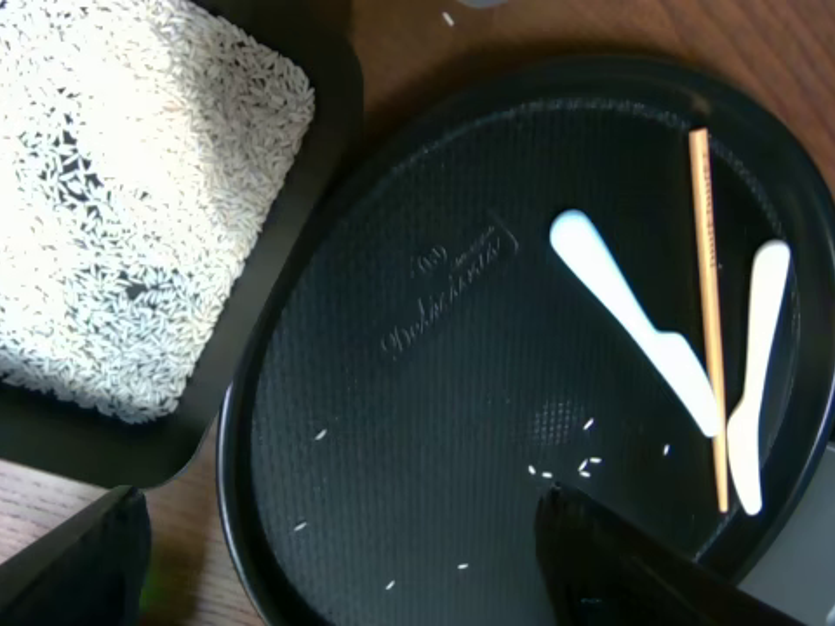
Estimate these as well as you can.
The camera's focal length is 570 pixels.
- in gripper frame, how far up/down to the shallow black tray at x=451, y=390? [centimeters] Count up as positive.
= -8.6
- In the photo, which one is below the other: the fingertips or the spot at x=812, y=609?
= the spot at x=812, y=609
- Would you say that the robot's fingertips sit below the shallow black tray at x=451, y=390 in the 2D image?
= yes
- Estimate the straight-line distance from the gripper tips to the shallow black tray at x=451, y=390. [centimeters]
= 19.6
